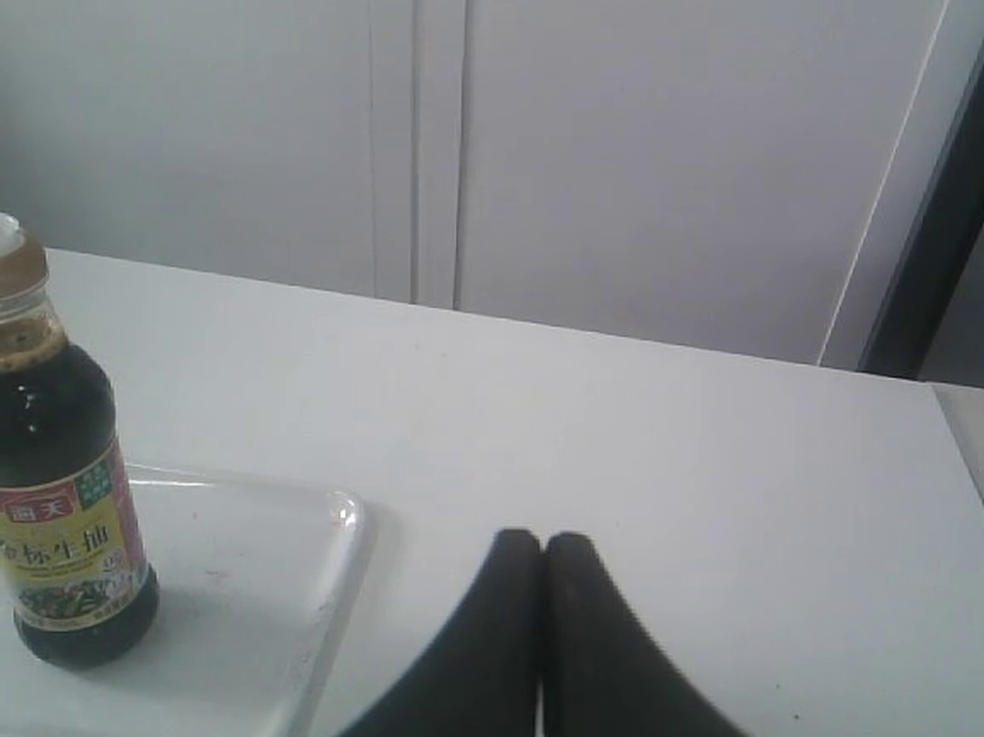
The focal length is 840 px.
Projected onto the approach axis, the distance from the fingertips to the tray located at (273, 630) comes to 11 inches.
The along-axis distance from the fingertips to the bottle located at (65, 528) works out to 9 inches.
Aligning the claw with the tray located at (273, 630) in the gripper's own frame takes 6 inches to the left and 9 inches down.
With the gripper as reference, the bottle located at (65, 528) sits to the left.
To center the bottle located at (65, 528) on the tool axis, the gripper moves 8 inches to the left and 5 inches down.
